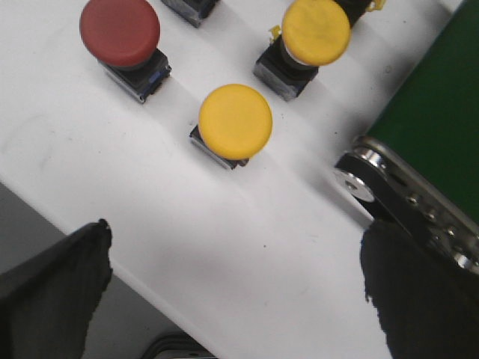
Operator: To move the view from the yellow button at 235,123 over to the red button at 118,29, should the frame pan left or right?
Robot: left
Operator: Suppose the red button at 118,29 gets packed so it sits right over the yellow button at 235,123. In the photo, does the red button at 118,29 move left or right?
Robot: right
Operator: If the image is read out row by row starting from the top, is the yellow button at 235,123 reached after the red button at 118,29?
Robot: yes
